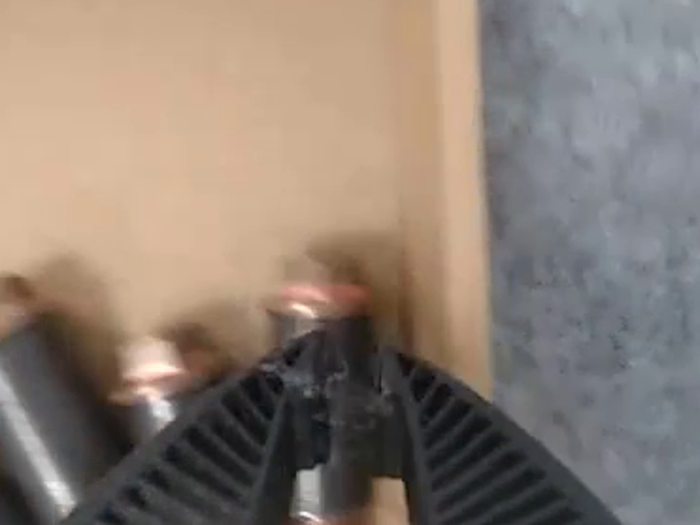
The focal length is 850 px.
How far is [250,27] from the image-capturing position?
0.170m

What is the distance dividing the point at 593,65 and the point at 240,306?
0.087 metres

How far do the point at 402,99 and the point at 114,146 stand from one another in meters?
0.056

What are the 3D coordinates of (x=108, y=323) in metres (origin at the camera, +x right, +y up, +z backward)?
(-0.045, -0.011, -0.163)

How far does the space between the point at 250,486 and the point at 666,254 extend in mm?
103

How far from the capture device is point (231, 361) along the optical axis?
161mm

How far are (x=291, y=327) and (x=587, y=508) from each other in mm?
67

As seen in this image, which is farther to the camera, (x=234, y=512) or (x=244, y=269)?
(x=244, y=269)

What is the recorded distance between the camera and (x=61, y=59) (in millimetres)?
168

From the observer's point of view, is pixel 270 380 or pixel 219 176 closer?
pixel 270 380

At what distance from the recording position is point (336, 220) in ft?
0.545

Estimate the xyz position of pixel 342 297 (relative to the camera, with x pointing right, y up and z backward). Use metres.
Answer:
(-0.001, -0.006, -0.148)

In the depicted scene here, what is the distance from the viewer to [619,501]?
0.526ft

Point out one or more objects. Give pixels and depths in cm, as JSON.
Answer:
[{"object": "cardboard box", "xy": [83, 55], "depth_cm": 16.9}]

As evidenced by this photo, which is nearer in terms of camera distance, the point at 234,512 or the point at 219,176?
the point at 234,512

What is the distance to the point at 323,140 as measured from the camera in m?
0.168

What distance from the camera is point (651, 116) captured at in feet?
0.558

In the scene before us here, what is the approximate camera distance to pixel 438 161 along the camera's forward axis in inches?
5.32
